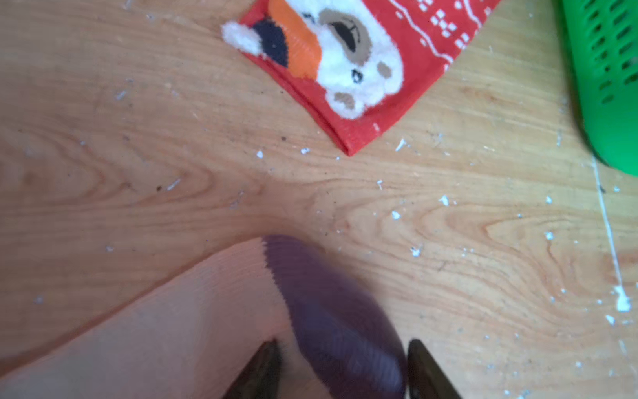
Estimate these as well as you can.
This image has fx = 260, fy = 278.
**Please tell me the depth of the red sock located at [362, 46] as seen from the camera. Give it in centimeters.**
11.8 centimeters

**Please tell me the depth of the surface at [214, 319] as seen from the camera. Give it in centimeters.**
9.5 centimeters

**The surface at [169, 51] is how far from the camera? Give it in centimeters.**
10.9 centimeters

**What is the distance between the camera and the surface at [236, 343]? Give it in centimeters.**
9.6 centimeters

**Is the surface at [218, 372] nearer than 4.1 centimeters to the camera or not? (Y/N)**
N

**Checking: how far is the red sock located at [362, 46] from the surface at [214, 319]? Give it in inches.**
4.7 inches

